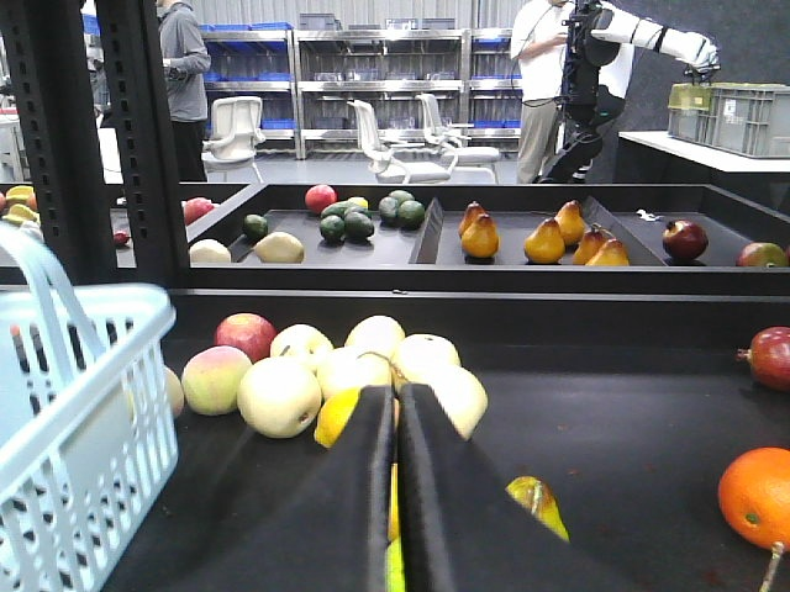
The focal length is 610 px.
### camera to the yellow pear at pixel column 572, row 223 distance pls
~127.2 cm

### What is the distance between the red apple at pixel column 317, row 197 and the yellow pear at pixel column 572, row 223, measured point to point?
~63.9 cm

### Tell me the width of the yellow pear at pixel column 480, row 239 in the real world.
~6.8 cm

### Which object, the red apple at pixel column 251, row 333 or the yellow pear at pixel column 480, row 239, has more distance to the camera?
the yellow pear

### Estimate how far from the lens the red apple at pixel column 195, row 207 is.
~142.0 cm

